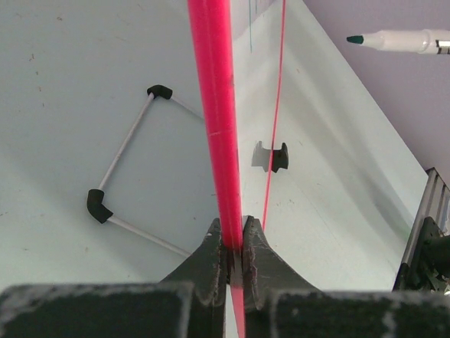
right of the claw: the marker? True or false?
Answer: True.
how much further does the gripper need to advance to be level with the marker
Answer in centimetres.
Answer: 6.8 cm.
